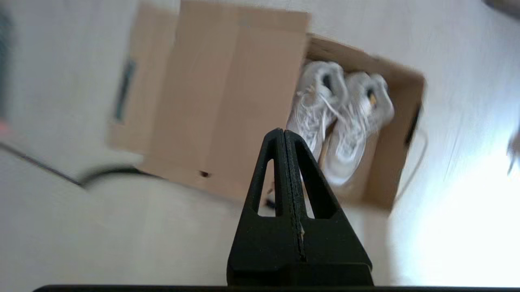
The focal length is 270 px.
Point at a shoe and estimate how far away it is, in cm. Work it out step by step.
Position in the image: (367, 112)
Endpoints: (341, 185), (377, 74)
Size in the image = √((377 − 341)² + (185 − 74)²) = 117 px
Real size ≈ 28.4 cm
Depth = focal length × real size / size in the image = 270 × 28.4 / 117 = 65.5 cm
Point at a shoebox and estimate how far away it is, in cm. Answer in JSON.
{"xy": [217, 56], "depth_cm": 62.4}
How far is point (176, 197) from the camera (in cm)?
67.8
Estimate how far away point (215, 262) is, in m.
0.70
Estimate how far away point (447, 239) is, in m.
0.81
